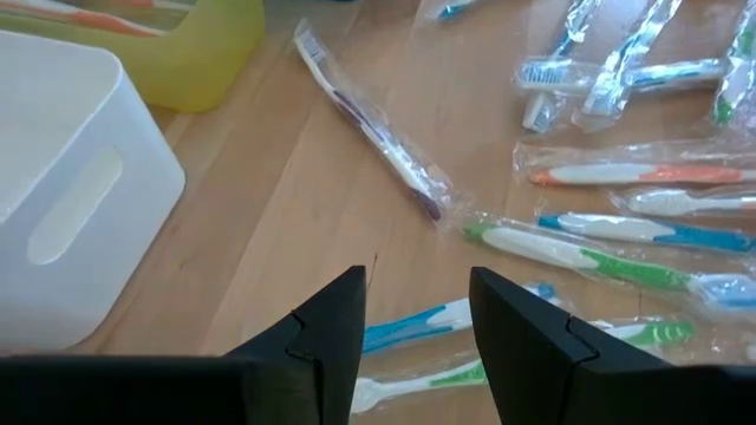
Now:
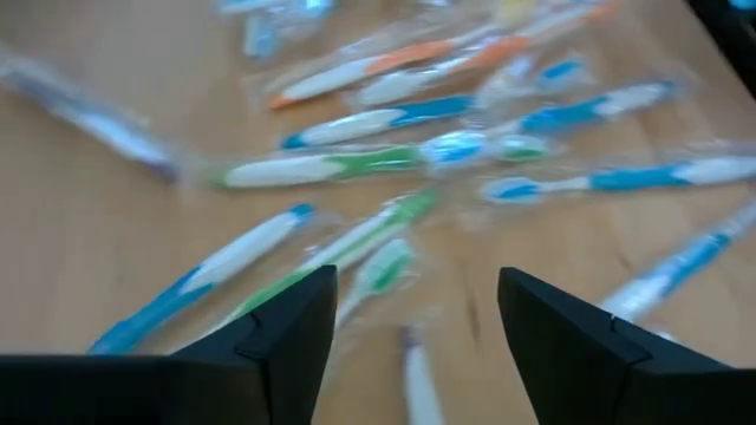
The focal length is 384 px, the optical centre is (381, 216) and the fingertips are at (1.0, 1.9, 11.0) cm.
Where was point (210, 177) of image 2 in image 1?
[468, 226]
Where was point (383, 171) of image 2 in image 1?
[636, 284]
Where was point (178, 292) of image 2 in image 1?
[423, 321]
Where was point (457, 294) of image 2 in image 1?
out of view
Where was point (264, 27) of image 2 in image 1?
[545, 106]
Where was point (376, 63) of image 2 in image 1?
[654, 172]
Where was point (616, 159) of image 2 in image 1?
out of view
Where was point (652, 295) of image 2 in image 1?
out of view
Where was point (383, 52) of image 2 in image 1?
[664, 164]
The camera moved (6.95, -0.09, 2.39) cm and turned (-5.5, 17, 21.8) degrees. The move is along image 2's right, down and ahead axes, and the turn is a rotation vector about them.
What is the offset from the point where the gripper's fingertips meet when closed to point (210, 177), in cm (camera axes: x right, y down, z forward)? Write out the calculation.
Same point in image 1: (468, 226)
Lens distortion: small
Without the rotation = (468, 226) rotated by (5.5, -17, -21.8) degrees = (346, 179)
Shift in x = 346 − 210 = 136 px
Pixels from centre = 346 − 381 = -35 px
Depth = (focal length × move right − pixels from centre × move ahead) / shift = (384 × 6.95 − (-35) × 2.39) / 136 = (2668.8 − (-83.65)) / 136 = 2752.45 / 136 = 20.2 cm
Right of the camera = (x − centre x) × depth / focal length = (210 − 381) × 20.2 / 384 = -9.0 cm
Down from the camera = (y − centre y) × depth / focal length = (177 − 216) × 20.2 / 384 = -2.1 cm
Offset = (right, down, depth) − fingertips = (-9.0, -2.1, 20.2) − (1.0, 1.9, 11.0) = (-10.0, -4.0, 9.2) cm
Between the fingers? no
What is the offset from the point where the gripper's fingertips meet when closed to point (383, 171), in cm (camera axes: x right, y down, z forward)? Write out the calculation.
Same point in image 1: (636, 284)
Lens distortion: small
Without the rotation = (636, 284) rotated by (5.5, -17, -21.8) degrees = (497, 174)
Shift in x = 497 − 383 = 114 px
Pixels from centre = 497 − 381 = 116 px
Depth = (focal length × move right − pixels from centre × move ahead) / shift = (384 × 6.95 − 116 × 2.39) / 114 = (2668.8 − 277.24) / 114 = 2391.56 / 114 = 21.0 cm
Right of the camera = (x − centre x) × depth / focal length = (383 − 381) × 21.0 / 384 = 0.1 cm
Down from the camera = (y − centre y) × depth / focal length = (171 − 216) × 21.0 / 384 = -2.5 cm
Offset = (right, down, depth) − fingertips = (0.1, -2.5, 21.0) − (1.0, 1.9, 11.0) = (-0.9, -4.4, 10.0) cm
Between the fingers? no
